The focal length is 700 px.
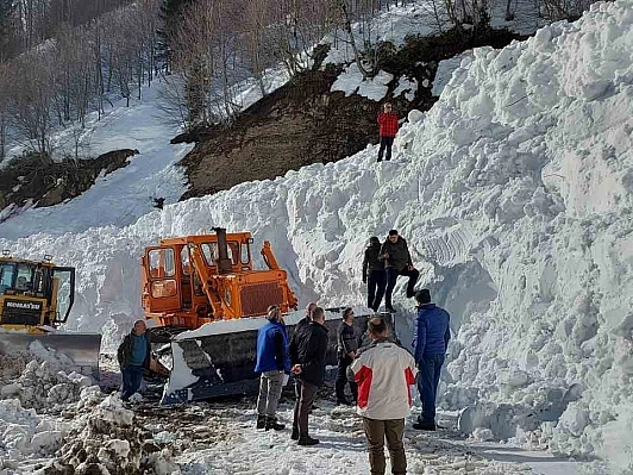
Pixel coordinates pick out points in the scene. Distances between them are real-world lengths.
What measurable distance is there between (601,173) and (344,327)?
13.2 feet

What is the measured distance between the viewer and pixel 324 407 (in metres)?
9.08

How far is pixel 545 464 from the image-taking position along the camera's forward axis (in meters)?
6.45

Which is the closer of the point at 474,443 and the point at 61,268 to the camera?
the point at 474,443

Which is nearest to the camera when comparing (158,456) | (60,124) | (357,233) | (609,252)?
(158,456)

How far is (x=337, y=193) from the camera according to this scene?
1430 cm

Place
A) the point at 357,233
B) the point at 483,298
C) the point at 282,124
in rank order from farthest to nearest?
the point at 282,124 → the point at 357,233 → the point at 483,298

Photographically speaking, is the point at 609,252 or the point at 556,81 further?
the point at 556,81

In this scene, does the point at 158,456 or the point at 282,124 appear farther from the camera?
the point at 282,124

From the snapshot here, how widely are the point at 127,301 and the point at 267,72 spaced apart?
20.1m

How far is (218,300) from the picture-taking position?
37.6ft

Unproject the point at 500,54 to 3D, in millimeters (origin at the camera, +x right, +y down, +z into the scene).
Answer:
(3438, -3429, 13251)

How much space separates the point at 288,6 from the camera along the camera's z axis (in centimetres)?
3132

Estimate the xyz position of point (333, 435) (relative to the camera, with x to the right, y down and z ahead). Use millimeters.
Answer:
(189, 2174, 7752)

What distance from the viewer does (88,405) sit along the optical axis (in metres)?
8.08

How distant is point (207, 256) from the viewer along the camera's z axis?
39.7 ft

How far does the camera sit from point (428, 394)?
7948 mm

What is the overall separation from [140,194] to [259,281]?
1884 cm

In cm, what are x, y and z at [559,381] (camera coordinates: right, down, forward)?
(263, 156, 769)

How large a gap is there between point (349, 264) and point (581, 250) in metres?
4.75

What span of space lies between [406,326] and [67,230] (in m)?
20.1

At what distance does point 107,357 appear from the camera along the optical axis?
13384mm

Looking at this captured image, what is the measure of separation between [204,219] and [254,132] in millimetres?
11744
